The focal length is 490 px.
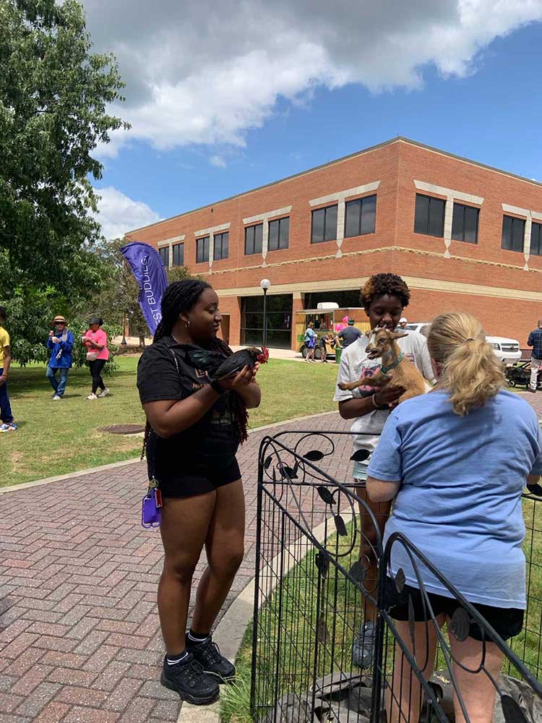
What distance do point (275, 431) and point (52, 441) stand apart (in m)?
3.60

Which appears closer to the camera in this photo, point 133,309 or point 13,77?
point 13,77

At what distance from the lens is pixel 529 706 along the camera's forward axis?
2.24m

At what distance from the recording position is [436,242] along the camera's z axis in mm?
27141

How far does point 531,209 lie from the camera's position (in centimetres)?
3022

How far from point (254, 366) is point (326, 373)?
56.6ft

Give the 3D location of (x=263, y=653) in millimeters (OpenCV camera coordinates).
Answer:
(-42, 1622, 2738)

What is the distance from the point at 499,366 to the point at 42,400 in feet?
38.2

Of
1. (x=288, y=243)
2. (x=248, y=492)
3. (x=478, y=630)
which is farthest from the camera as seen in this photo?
(x=288, y=243)

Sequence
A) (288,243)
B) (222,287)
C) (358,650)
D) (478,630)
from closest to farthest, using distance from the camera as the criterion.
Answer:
(478,630), (358,650), (288,243), (222,287)

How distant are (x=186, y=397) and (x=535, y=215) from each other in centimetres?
3421

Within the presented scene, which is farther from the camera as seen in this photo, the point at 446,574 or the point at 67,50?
the point at 67,50

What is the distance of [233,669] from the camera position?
2584mm

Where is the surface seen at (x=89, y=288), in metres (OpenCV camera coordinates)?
(-5.40, -2.18, 14.66)

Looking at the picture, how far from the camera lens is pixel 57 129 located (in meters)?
12.6

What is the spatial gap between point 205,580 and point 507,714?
5.80 ft

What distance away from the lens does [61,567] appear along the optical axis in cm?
370

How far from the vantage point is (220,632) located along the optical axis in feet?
9.77

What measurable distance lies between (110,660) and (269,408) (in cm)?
821

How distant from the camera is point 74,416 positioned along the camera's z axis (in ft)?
31.7

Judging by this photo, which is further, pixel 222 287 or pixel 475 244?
pixel 222 287

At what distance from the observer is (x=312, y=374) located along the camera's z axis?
1842 centimetres

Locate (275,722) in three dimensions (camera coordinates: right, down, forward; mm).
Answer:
(19, 1494, 2043)
